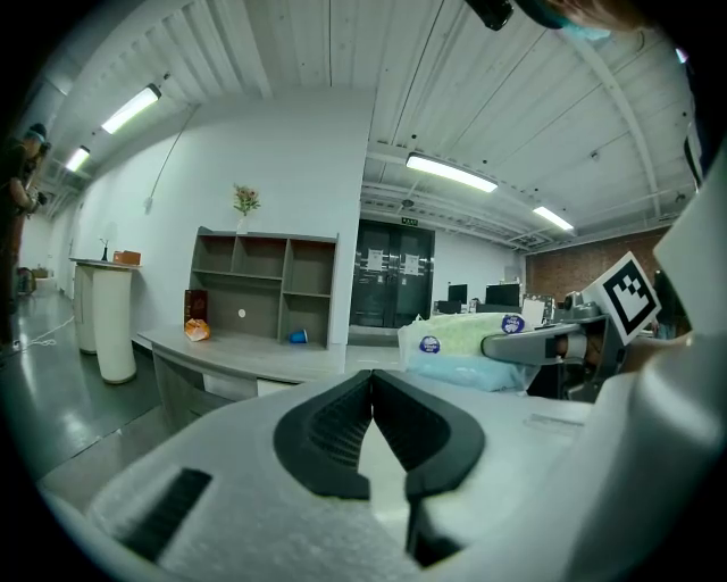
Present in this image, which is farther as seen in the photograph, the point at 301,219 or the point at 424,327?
the point at 301,219

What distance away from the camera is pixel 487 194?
7.916 feet

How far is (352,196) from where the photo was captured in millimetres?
1001

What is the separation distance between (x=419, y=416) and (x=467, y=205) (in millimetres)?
3703

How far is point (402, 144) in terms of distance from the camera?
1775 millimetres

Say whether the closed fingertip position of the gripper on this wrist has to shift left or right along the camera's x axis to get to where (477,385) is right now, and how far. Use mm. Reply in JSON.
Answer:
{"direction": "right", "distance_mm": 103}

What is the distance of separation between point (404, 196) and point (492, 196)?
5.196ft

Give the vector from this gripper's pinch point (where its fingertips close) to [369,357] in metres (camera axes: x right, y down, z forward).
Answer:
(0.037, 1.016, 2.486)

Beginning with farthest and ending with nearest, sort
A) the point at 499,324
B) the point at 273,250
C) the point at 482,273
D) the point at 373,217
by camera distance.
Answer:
the point at 482,273, the point at 373,217, the point at 273,250, the point at 499,324

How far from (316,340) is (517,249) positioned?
238.07 inches

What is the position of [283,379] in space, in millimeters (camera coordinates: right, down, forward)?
(-284, 304, 511)

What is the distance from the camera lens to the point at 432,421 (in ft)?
0.20

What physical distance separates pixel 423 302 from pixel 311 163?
3540mm

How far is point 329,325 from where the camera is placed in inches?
33.10

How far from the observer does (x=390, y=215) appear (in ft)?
11.13

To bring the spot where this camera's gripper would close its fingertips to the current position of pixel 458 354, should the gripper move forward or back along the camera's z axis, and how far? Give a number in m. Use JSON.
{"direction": "forward", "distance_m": 0.060}

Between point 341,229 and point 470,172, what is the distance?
5.771ft

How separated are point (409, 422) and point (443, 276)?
4215mm

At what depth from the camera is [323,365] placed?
2.151 ft

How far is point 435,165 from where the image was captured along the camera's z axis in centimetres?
155.1

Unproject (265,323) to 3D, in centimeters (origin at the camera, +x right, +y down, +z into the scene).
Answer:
(-60.0, 19.9, 91.8)

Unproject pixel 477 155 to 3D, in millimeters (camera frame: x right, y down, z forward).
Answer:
(1443, -1758, 1661)

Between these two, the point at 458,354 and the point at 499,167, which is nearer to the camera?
the point at 458,354

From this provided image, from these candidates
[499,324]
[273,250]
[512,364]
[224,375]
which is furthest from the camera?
[273,250]

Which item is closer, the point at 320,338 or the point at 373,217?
the point at 320,338

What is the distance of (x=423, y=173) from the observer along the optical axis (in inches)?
87.02

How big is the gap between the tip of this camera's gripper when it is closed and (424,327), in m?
0.11
